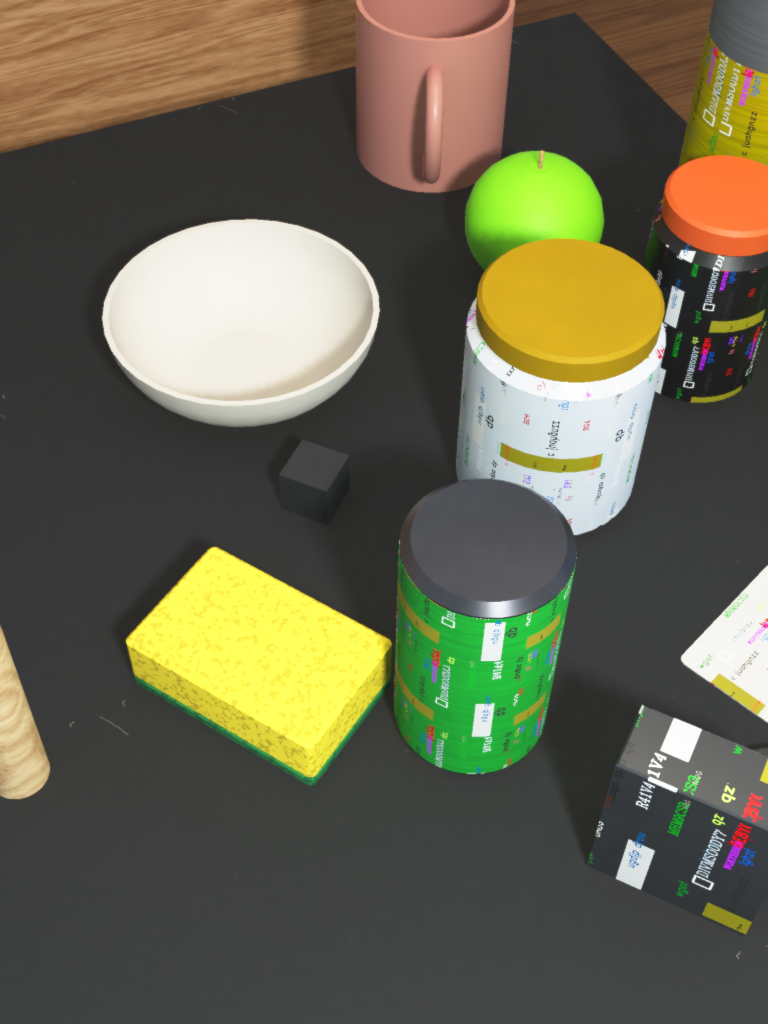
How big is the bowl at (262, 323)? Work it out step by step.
Physical size ≈ 13.8 cm
Opposite edges: (103, 323), (376, 323)
Size in pixels = 376 - 103 = 273 px
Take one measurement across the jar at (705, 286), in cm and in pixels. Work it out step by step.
Physical size ≈ 12.4 cm
Opposite edges: (705, 157), (705, 401)
Size in pixels = 401 - 157 = 244 px
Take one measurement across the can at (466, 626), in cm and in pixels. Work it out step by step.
Physical size ≈ 6.4 cm
Opposite edges: (396, 624), (562, 629)
Size in pixels = √((562 - 396)² + (629 - 624)²) = 166 px
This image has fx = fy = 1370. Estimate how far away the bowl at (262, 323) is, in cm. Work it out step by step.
Depth = focal length · physical size / size in pixels = 1370 · 13.8 / 273 = 69.3 cm
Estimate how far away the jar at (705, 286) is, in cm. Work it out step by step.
Depth = focal length · physical size / size in pixels = 1370 · 12.4 / 244 = 69.6 cm
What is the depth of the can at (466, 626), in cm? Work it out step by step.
Depth = focal length · physical size / size in pixels = 1370 · 6.4 / 166 = 52.8 cm
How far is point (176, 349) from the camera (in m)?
0.735
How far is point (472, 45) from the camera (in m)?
0.762
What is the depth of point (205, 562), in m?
0.608
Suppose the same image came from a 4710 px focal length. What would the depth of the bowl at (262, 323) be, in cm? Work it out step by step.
Depth = focal length · physical size / size in pixels = 4710 · 13.8 / 273 = 238.1 cm
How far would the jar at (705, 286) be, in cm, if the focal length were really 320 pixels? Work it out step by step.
Depth = focal length · physical size / size in pixels = 320 · 12.4 / 244 = 16.3 cm
